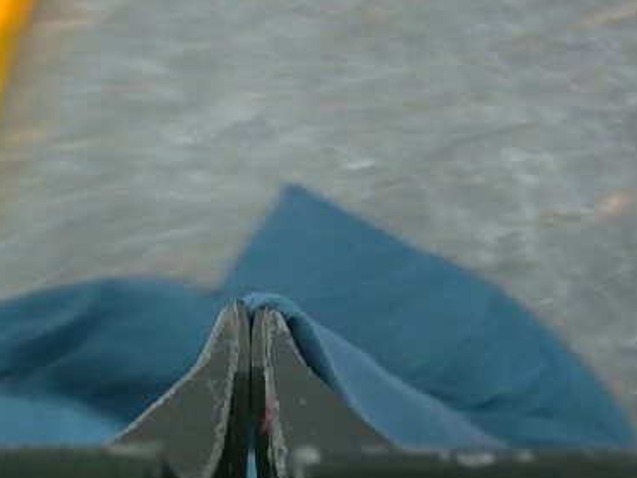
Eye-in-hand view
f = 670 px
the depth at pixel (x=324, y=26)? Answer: 64.9 cm.
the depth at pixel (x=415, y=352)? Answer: 52.4 cm.
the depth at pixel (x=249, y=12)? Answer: 67.7 cm.
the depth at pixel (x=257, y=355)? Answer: 11.4 cm.
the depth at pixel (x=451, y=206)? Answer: 55.8 cm.
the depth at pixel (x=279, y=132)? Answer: 62.2 cm.
